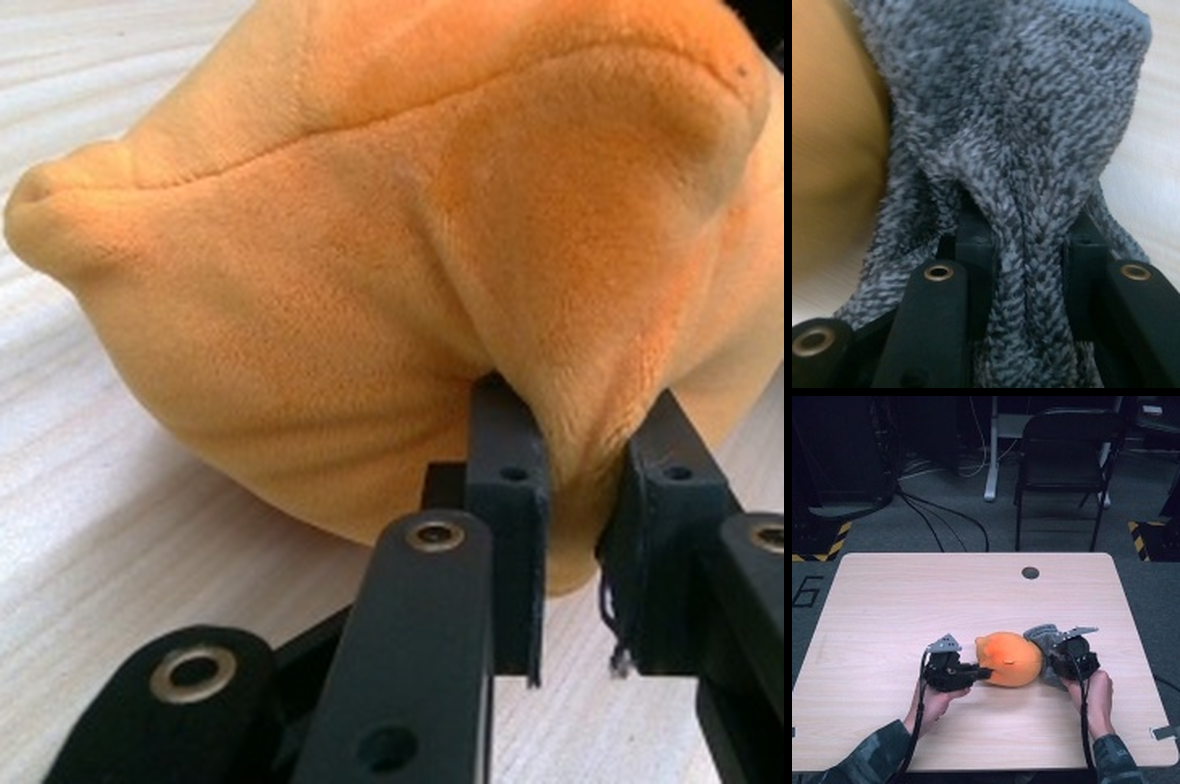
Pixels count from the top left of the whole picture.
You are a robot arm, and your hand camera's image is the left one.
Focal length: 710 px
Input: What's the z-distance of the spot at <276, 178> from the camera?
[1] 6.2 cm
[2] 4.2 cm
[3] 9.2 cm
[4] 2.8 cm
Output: [3] 9.2 cm
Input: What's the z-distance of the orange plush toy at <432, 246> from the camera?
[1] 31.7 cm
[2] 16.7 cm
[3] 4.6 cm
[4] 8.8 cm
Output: [4] 8.8 cm
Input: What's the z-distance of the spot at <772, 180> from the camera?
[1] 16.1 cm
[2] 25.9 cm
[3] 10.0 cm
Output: [3] 10.0 cm
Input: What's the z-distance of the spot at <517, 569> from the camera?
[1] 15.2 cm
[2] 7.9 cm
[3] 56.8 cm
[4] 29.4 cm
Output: [2] 7.9 cm
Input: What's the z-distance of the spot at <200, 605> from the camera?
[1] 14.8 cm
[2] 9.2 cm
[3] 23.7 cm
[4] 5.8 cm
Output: [1] 14.8 cm
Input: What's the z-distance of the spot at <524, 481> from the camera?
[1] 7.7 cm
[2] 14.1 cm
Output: [1] 7.7 cm
